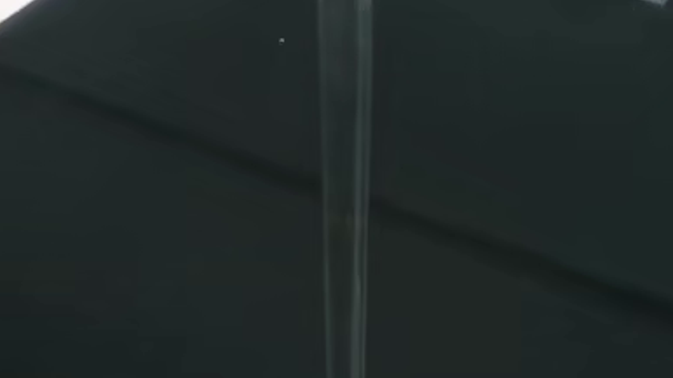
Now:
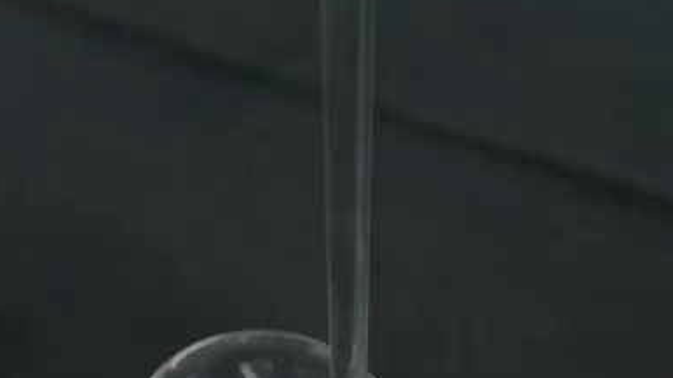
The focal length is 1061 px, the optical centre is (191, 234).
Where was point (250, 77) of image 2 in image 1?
[300, 184]
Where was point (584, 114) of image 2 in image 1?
[616, 229]
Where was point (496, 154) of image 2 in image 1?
[534, 265]
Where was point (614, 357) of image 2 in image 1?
out of view
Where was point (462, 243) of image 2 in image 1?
[506, 351]
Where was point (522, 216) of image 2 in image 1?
[561, 327]
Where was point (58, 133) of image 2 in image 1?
[122, 234]
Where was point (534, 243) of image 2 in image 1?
[573, 353]
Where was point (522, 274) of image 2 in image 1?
out of view
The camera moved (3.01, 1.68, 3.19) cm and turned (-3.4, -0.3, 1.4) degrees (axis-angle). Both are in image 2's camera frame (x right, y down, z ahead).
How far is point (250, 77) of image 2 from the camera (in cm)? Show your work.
Match in image 1: (300, 184)
Lens distortion: small
Without the rotation = (300, 184) rotated by (3.4, 0.3, -1.4) degrees = (304, 118)
Parallax in x = 304 - 250 = 54 px
Pixels from centre = 304 - 191 = 113 px
Depth = (focal length * move right - pixels from centre * move ahead) / parallax = (1061 * 3.01 - 113 * 3.19) / 54 = (3193.61 - 360.47) / 54 = 2833.14 / 54 = 52.5 cm
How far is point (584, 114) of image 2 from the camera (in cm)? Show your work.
Match in image 1: (616, 229)
Lens distortion: small
Without the rotation = (616, 229) rotated by (3.4, 0.3, -1.4) degrees = (622, 155)
Parallax in y = 155 - 114 = 41 px
Pixels from centre = 155 - 234 = -79 px
Depth = (focal length * move down - pixels from centre * move ahead) / parallax = (1061 * 1.68 - (-79) * 3.19) / 41 = (1782.48 - (-252.01)) / 41 = 2034.49 / 41 = 49.6 cm
